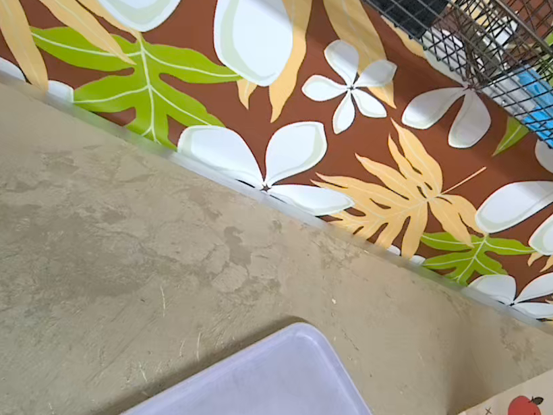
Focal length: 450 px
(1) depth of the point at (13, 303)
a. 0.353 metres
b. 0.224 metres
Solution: a
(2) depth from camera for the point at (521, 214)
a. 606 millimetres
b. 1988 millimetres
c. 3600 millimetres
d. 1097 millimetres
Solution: a
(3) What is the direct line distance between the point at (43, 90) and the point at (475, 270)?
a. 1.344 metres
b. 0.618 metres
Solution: b
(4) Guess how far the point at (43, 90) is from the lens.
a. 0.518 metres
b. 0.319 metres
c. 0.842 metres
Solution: a
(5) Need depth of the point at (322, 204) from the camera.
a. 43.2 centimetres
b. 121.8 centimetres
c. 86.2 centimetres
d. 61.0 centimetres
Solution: d
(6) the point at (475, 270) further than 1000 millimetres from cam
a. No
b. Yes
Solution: a
